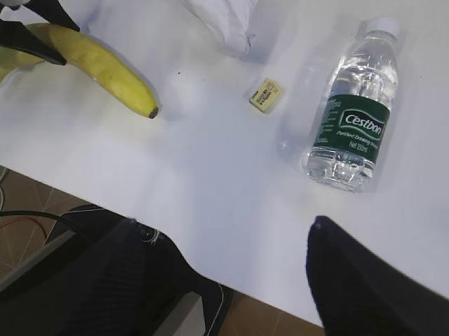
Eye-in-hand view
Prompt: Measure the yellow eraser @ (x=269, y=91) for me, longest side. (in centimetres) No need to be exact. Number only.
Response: 3

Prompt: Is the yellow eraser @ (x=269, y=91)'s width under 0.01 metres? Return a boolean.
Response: False

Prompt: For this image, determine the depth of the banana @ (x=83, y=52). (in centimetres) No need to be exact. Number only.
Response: 36

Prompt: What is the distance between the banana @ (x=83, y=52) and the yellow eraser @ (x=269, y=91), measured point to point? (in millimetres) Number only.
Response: 199

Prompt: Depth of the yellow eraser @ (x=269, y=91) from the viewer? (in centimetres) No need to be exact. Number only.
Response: 37

